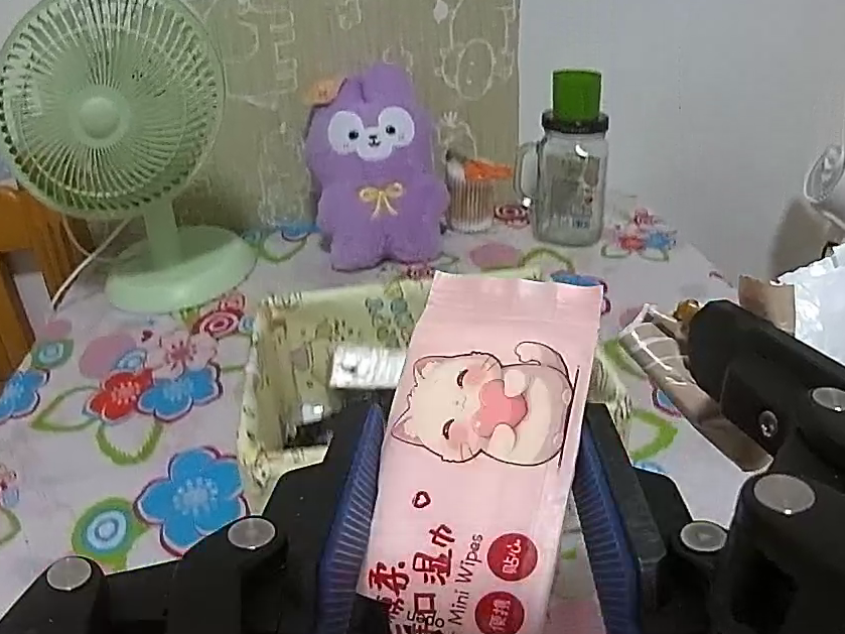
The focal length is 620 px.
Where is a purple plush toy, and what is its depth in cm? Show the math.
Location: (374, 167)
Endpoints: (313, 180), (435, 158)
Apparent size = √((435 - 313)² + (180 - 158)²) = 124 px
True size ≈ 13.1 cm
Depth = focal length · true size / apparent size = 620 · 13.1 / 124 = 65.5 cm
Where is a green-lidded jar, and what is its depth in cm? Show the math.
Location: (570, 167)
Endpoints: (558, 245), (568, 68)
Apparent size = √((568 - 558)² + (245 - 68)²) = 177 px
True size ≈ 19.2 cm
Depth = focal length · true size / apparent size = 620 · 19.2 / 177 = 67.3 cm
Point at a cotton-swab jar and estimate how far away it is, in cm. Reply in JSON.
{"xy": [474, 198], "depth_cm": 69.2}
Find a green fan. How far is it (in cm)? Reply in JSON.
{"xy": [112, 148], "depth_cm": 44.4}
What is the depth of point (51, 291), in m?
0.662
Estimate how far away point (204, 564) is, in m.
0.067
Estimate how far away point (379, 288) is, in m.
0.403
